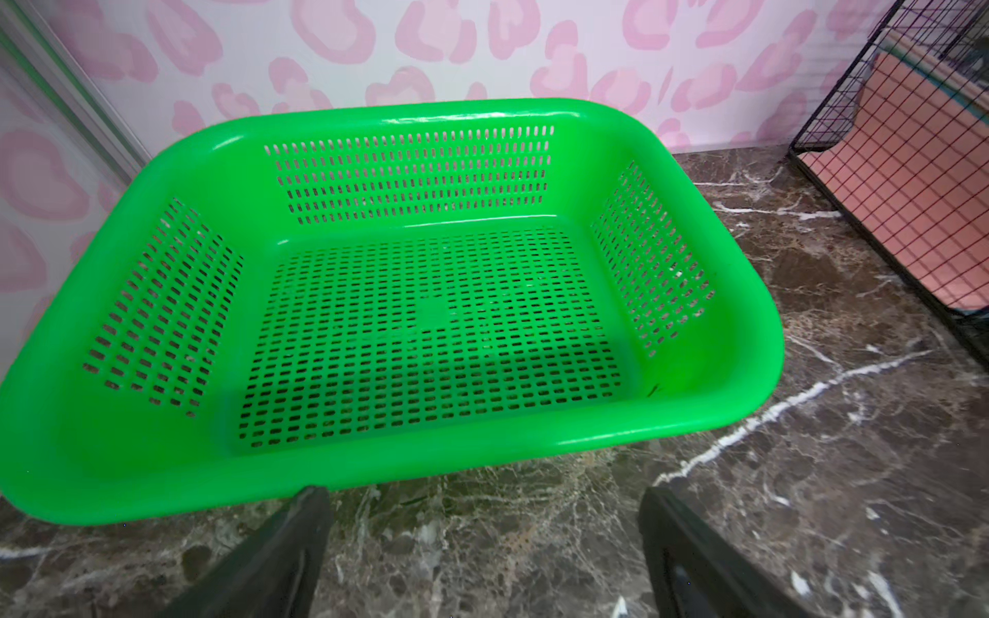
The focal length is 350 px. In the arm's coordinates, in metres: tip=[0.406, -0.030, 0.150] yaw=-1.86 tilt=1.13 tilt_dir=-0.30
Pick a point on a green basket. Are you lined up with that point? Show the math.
Green basket: pixel (358, 297)
Spot straight below the gripper: (476, 553)
Offset right in the picture ≈ -0.104 m
Offset up in the picture ≈ 0.171 m
Picture right, in the arm's axes = (cos(yaw), sin(yaw)) = (cos(-1.86), sin(-1.86)) = (-0.285, -0.958)
Picture up, in the arm's axes = (-sin(yaw), cos(yaw)) = (0.958, -0.285)
Move = offset right × picture right + offset up × picture up = -0.104 × (-0.285, -0.958) + 0.171 × (0.958, -0.285) = (0.193, 0.051) m
Target = tip + move = (0.406, -0.030) + (0.193, 0.051) = (0.599, 0.021) m
Length of the move = √(0.193² + 0.051²) = 0.200 m
Lined up (within 0.02 m)? 0.200 ≥ 0.02, so no
